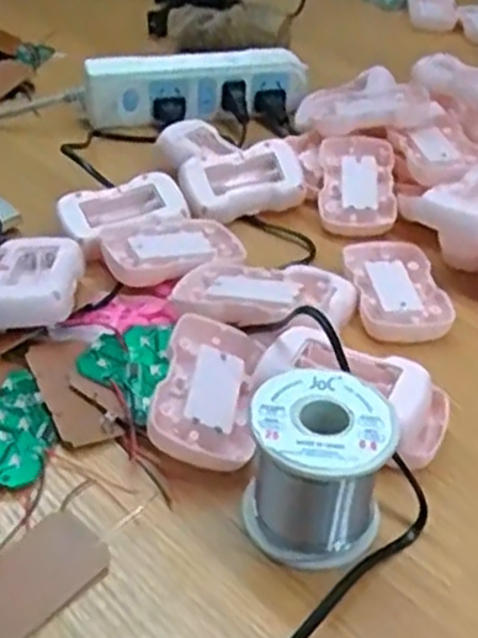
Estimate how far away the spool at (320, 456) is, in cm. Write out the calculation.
Edge pixels: (320, 368), (320, 569)
Actual span ≈ 8.9 cm
Apparent span = 569 − 368 = 201 px
Focal length ≈ 820 px
Depth = focal length × actual span ÷ apparent span = 820 × 8.9 ÷ 201 = 36.3 cm
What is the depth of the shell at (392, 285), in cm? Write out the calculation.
Edge pixels: (344, 247), (448, 331)
Actual span ≈ 8.4 cm
Apparent span = √((448 − 344)² + (331 − 247)²) = 134 px
Depth = focal length × actual span ÷ apparent span = 820 × 8.4 ÷ 134 = 51.4 cm
